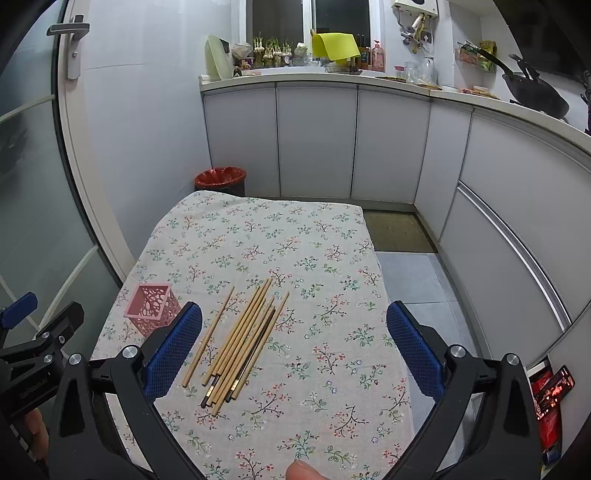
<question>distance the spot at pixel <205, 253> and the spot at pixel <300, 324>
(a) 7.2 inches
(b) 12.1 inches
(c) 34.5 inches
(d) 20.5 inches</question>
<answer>(b)</answer>
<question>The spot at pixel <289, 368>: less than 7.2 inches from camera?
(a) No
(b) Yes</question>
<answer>(a)</answer>
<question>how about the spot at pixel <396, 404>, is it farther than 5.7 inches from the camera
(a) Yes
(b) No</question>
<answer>(a)</answer>
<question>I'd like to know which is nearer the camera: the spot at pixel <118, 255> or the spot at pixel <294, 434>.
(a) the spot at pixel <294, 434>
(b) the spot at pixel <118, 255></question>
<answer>(a)</answer>
